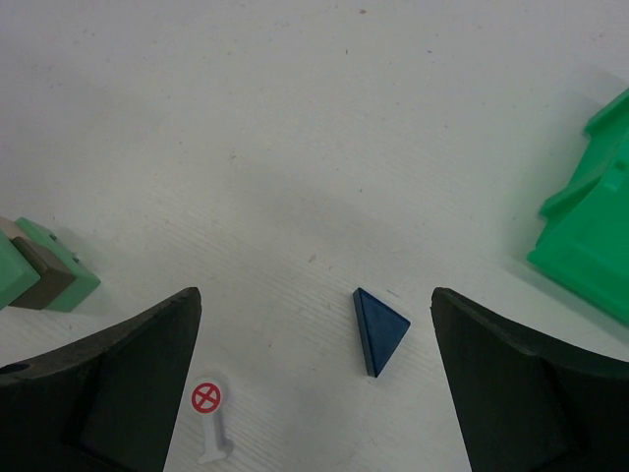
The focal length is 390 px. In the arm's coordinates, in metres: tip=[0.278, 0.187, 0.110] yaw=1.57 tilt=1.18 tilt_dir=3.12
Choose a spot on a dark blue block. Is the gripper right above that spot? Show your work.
Dark blue block: at (383, 326)
Where the gripper would land: (313, 320)
Offset right in the image ≈ 0.043 m
Offset up in the image ≈ -0.007 m
Image right, in the arm's axes = (cos(yaw), sin(yaw)) = (cos(1.57), sin(1.57)) = (0.001, 1.000)
Image up, in the arm's axes = (-sin(yaw), cos(yaw)) = (-1.000, 0.001)
Move = offset right × image right + offset up × image up = 0.043 × (0.001, 1.000) + (-0.007) × (-1.000, 0.001) = (0.007, 0.043) m
Goal = tip + move = (0.278, 0.187) + (0.007, 0.043) = (0.285, 0.230) m
Length of the move = √(0.007² + 0.043²) = 0.044 m
Lined up (within 0.02 m)? 0.044 ≥ 0.02, so no
